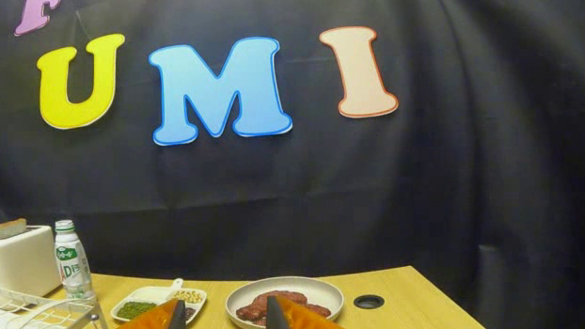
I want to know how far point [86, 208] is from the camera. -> About 690 mm
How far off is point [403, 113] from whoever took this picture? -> About 793 mm
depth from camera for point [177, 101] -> About 736 mm
